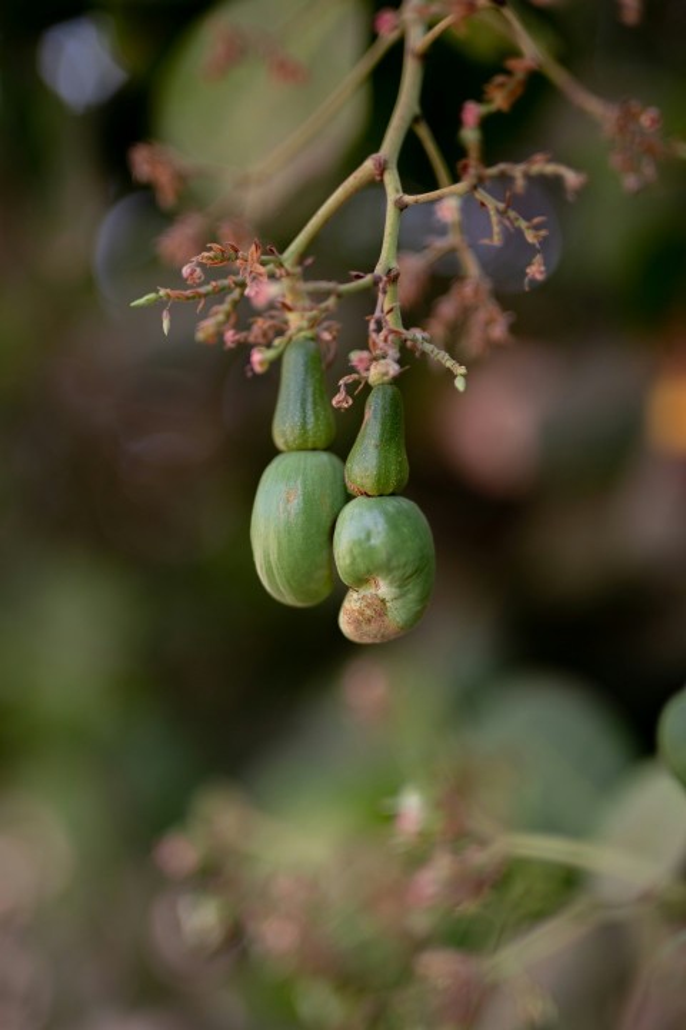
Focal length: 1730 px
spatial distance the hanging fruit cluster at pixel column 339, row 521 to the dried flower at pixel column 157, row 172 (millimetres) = 143
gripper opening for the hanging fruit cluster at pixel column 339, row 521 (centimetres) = 3.6
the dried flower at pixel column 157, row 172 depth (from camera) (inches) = 18.7
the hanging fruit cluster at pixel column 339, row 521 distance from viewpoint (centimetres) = 38.2
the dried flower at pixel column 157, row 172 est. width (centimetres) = 1.2
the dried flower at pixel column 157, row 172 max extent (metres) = 0.019
